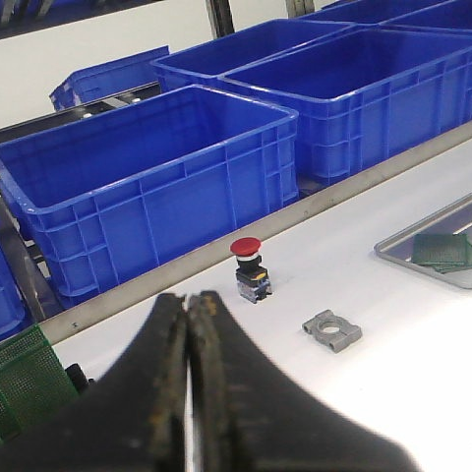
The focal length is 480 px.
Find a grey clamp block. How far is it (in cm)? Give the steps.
Pixel: (343, 333)
Edge pixels: (314, 317), (352, 343)
Span in the image = sqrt((352 - 314)^2 + (343 - 317)^2) = 46 px
True span: about 5.0 cm
Distance from the camera = focal length * true span / span in the image = 480 * 5.0 / 46 = 52.2 cm
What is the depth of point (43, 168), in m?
0.839
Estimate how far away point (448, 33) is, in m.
0.941
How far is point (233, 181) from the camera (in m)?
0.702
